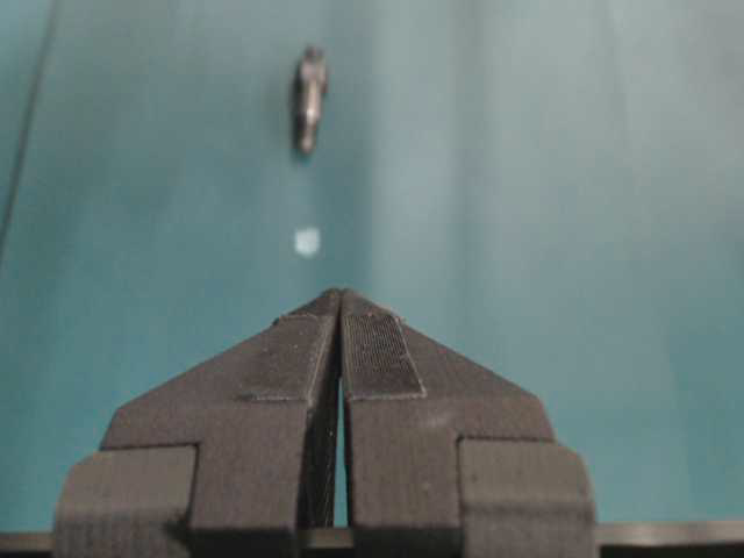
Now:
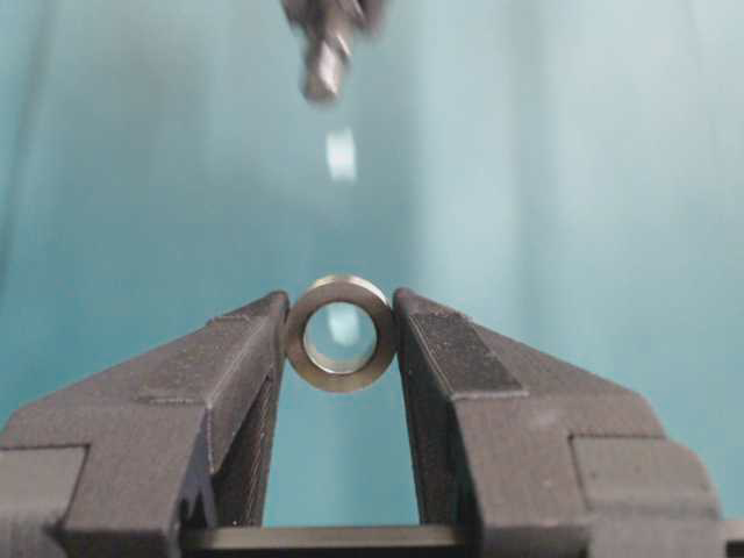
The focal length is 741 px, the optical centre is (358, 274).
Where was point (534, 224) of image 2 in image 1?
[469, 159]
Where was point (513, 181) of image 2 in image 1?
[453, 123]
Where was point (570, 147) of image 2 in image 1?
[503, 96]
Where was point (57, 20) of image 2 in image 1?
out of view
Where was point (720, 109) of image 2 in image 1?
[630, 70]
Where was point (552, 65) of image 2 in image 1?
[491, 28]
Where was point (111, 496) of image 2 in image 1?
on the gripper
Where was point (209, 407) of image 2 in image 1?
on the gripper
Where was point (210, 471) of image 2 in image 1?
on the gripper
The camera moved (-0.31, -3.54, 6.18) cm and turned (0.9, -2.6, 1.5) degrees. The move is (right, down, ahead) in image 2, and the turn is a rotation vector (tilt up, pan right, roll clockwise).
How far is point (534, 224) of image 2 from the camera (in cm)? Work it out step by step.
In image 1: (469, 159)
Lens distortion: small
Without the rotation = (469, 159) rotated by (-0.9, 2.6, -1.5) degrees = (500, 167)
Disparity in y = 167 - 224 = -57 px
Pixels from centre = 167 - 274 = -107 px
Depth = (focal length · move down - pixels from centre · move ahead) / disparity = (741 · (-3.54) - (-107) · 6.18) / (-57) = (-2623.14 - (-661.26)) / (-57) = -1961.88 / (-57) = 34.4 cm
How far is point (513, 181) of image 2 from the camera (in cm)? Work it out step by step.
In image 1: (453, 123)
Lens distortion: small
Without the rotation = (453, 123) rotated by (-0.9, 2.6, -1.5) degrees = (483, 131)
Disparity in y = 131 - 181 = -50 px
Pixels from centre = 131 - 274 = -143 px
Depth = (focal length · move down - pixels from centre · move ahead) / disparity = (741 · (-3.54) - (-143) · 6.18) / (-50) = (-2623.14 - (-883.74)) / (-50) = -1739.4 / (-50) = 34.8 cm
